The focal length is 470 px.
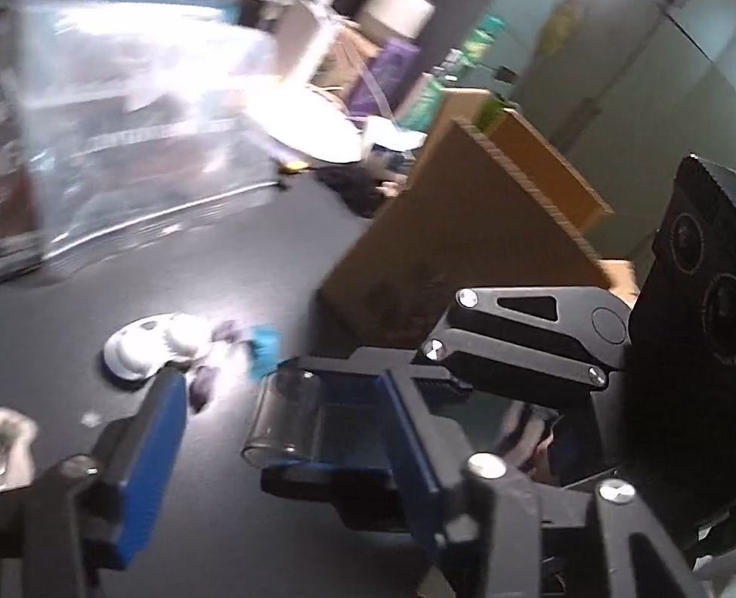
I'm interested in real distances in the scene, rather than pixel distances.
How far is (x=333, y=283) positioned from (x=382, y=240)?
57mm

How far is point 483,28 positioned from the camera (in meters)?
0.50

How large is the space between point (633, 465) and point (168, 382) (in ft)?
0.47

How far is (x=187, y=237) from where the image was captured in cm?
30.8

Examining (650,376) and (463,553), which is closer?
(463,553)

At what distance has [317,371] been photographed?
137 millimetres

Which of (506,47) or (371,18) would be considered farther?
(506,47)

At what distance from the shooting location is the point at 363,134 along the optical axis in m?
0.55

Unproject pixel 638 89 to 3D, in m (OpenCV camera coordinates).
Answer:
(1.642, -1.133, 2.169)

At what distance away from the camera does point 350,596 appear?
0.726 feet

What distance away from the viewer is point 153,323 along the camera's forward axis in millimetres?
243

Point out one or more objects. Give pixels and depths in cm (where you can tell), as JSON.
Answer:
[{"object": "small clear jar", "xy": [276, 411]}, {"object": "big clear zip bag", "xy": [133, 154]}, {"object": "white case", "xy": [152, 343], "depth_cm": 23.1}, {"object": "cardboard box", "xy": [473, 230], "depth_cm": 26.8}, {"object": "dark desk", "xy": [208, 577], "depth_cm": 18.5}]

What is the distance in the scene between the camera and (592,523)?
0.250ft

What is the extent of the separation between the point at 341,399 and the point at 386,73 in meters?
0.58

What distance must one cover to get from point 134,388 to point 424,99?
0.49m

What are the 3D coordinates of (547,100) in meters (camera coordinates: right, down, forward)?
(1.120, -1.136, 2.452)

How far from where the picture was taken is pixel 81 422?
0.624 ft

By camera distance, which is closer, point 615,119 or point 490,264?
point 490,264
